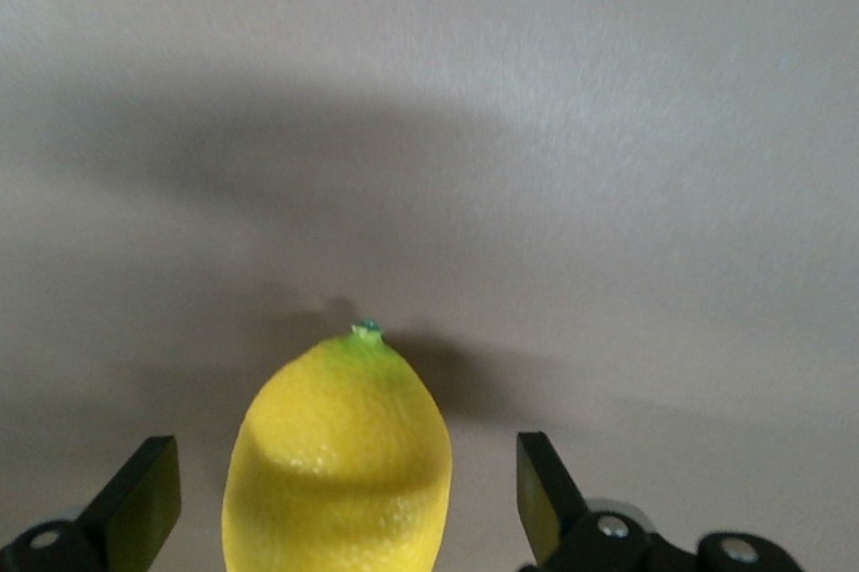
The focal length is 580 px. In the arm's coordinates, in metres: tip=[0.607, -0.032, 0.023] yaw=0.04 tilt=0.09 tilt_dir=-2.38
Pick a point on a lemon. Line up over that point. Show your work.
Lemon: pixel (339, 468)
Going straight down, the gripper lands at: (349, 441)
Offset right in the picture ≈ 0.000 m
Offset up in the picture ≈ 0.008 m, ignoring height (the point only appears below the landing spot because of the viewpoint)
Picture right, in the arm's axes = (cos(yaw), sin(yaw)) = (cos(0.04), sin(0.04)) = (0.999, 0.040)
Picture up, in the arm's axes = (-sin(yaw), cos(yaw)) = (-0.040, 0.999)
Move = offset right × picture right + offset up × picture up = 0.000 × (0.999, 0.040) + 0.008 × (-0.040, 0.999) = (0.000, 0.008) m
Target = tip + move = (0.607, -0.032) + (0.000, 0.008) = (0.607, -0.024) m
Length of the move = √(0.000² + 0.008²) = 0.008 m
Lined up to begin with (within 0.02 m)? 0.008 < 0.02, so yes
